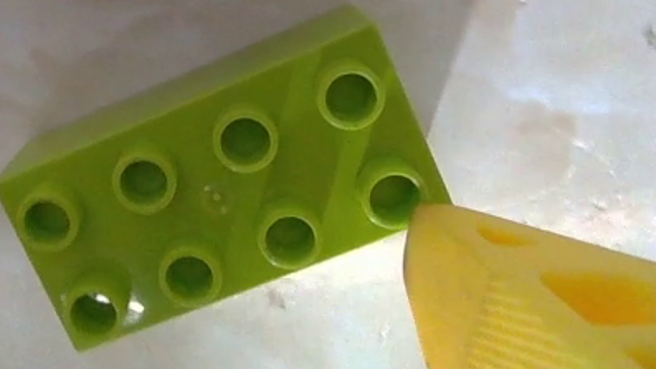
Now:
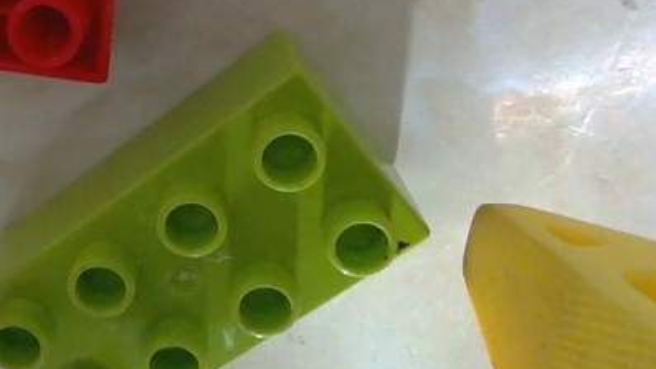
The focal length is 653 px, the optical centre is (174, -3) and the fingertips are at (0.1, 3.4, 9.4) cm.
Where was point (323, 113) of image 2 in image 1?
[387, 66]
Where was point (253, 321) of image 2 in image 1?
[276, 251]
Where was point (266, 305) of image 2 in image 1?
[291, 238]
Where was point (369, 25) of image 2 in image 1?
[420, 8]
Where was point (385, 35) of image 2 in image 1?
[432, 21]
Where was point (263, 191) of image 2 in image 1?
[318, 123]
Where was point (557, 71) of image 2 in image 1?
[576, 93]
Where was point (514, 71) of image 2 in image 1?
[538, 83]
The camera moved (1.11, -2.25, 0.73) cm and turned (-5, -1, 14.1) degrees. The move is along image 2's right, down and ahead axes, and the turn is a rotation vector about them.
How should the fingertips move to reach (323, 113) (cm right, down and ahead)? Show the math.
In image 1: (387, 66)
Lens distortion: small
Corrected for the turn = (387, 66) rotated by (5, 1, -14.1) degrees = (403, -46)
Disparity in y = -46 - 113 = -159 px
Pixels from centre = -46 - (-3) = -43 px
Depth = (focal length * move down - pixels from centre * move ahead) / disparity = (653 * (-2.25) - (-43) * 0.73) / (-159) = (-1469.25 - (-31.39)) / (-159) = -1437.86 / (-159) = 9.0 cm
Right of the camera = (x - centre x) * depth / focal length = (323 - 174) * 9.0 / 653 = 2.1 cm
Down from the camera = (y - centre y) * depth / focal length = (113 - (-3)) * 9.0 / 653 = 1.6 cm
From the fingertips = (right, down, depth) - fingertips = (2.1, 1.6, 9.0) - (0.1, 3.4, 9.4) = (2.0, -1.8, -0.4) cm
Is that point where the fingertips would close? maybe
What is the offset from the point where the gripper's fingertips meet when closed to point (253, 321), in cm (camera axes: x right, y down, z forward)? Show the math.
In image 1: (276, 251)
Lens distortion: small
Corrected for the turn = (276, 251) rotated by (5, 1, -14.1) degrees = (335, 156)
Disparity in y = 156 - 321 = -165 px
Pixels from centre = 156 - (-3) = 159 px
Depth = (focal length * move down - pixels from centre * move ahead) / disparity = (653 * (-2.25) - 159 * 0.73) / (-165) = (-1469.25 - 116.07) / (-165) = -1585.32 / (-165) = 9.6 cm
Right of the camera = (x - centre x) * depth / focal length = (253 - 174) * 9.6 / 653 = 1.2 cm
Down from the camera = (y - centre y) * depth / focal length = (321 - (-3)) * 9.6 / 653 = 4.8 cm
From the fingertips = (right, down, depth) - fingertips = (1.2, 4.8, 9.6) - (0.1, 3.4, 9.4) = (1.1, 1.4, 0.2) cm
Is that point where the fingertips would close? maybe
